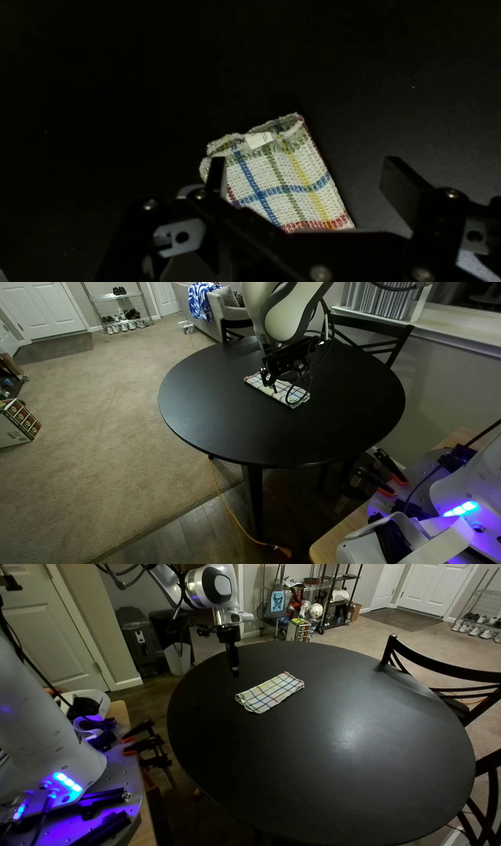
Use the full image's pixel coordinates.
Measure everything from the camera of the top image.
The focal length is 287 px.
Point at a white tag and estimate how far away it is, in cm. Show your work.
Pixel: (258, 140)
Edges: (246, 142), (273, 139)
Span in the image = √((273 - 246)² + (142 - 139)²) = 27 px
Actual span ≈ 2.7 cm
Distance = focal length · actual span / span in the image = 287 · 2.7 / 27 = 28.7 cm
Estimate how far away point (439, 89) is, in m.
0.22
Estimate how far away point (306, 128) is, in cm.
25.4
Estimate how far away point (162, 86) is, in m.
0.29
